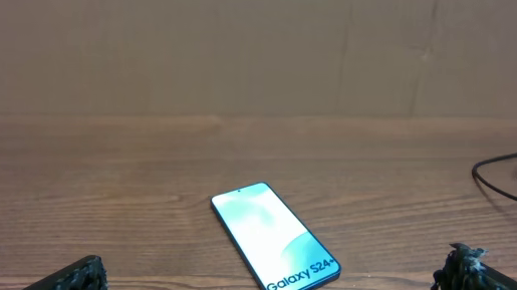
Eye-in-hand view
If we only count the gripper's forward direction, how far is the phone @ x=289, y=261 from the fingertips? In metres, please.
0.16 m
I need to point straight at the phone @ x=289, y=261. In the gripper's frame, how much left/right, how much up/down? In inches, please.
Right by 1 in; down by 6 in
